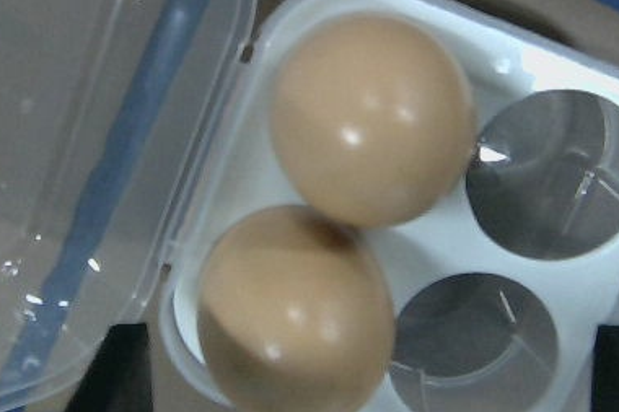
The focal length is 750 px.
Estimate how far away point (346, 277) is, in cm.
15.2
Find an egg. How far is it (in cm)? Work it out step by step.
Pixel: (298, 318)
Endpoints: (203, 264), (382, 378)
Size in pixels = sqrt((382 - 203)^2 + (378 - 264)^2) = 212 px
Real size ≈ 4.4 cm
Depth = focal length * real size / size in pixels = 750 * 4.4 / 212 = 15.6 cm
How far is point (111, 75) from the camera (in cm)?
18.9
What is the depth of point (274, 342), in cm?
14.6
